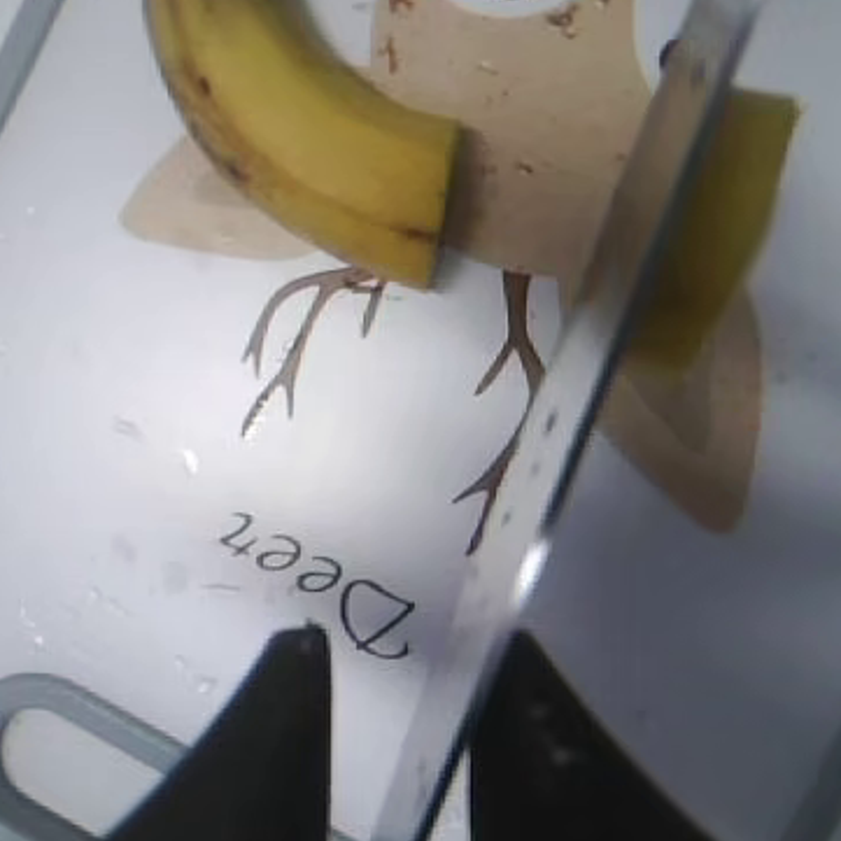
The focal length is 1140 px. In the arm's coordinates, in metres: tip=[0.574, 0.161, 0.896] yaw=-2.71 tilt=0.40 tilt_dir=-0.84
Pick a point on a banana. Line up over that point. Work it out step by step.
Banana: at (336, 159)
Where the gripper would land: (459, 582)
Offset right in the picture ≈ -0.022 m
Offset up in the picture ≈ 0.079 m
Picture right, in the arm's axes = (cos(yaw), sin(yaw)) = (cos(-2.71), sin(-2.71)) = (-0.908, -0.418)
Picture up, in the arm's axes = (-sin(yaw), cos(yaw)) = (0.418, -0.908)
Move = offset right × picture right + offset up × picture up = -0.022 × (-0.908, -0.418) + 0.079 × (0.418, -0.908) = (0.053, -0.063) m
Goal = tip + move = (0.574, 0.161) + (0.053, -0.063) = (0.627, 0.098) m
Length of the move = √(0.053² + (-0.063)²) = 0.082 m
Lined up before moving (within 0.02 m)? 0.082 ≥ 0.02, so no
